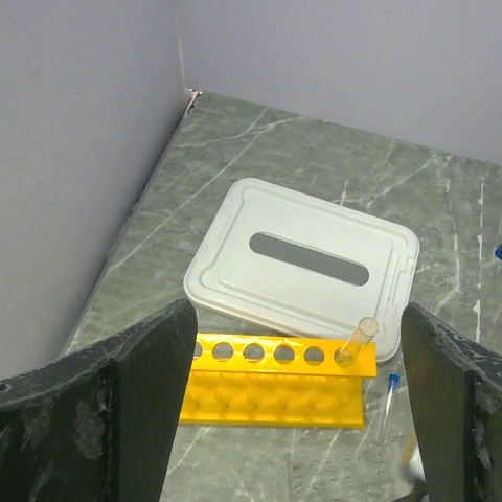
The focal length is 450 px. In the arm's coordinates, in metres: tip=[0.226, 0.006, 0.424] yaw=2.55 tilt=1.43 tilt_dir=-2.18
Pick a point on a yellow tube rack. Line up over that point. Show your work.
Yellow tube rack: at (276, 387)
Spot straight below the gripper: (258, 461)
Gap right in the image ≈ 0.015 m
Gap up in the image ≈ 0.079 m
Image right, in the arm's axes = (cos(yaw), sin(yaw)) = (cos(2.55), sin(2.55)) = (-0.830, 0.558)
Image up, in the arm's axes = (-sin(yaw), cos(yaw)) = (-0.558, -0.830)
Move = gap right * image right + gap up * image up = 0.015 * (-0.830, 0.558) + 0.079 * (-0.558, -0.830) = (-0.057, -0.057) m
Goal = tip + move = (0.226, 0.006) + (-0.057, -0.057) = (0.169, -0.051) m
Length of the move = sqrt((-0.057)^2 + (-0.057)^2) = 0.081 m
Already lined up (within 0.02 m)? 0.081 >= 0.02, so no
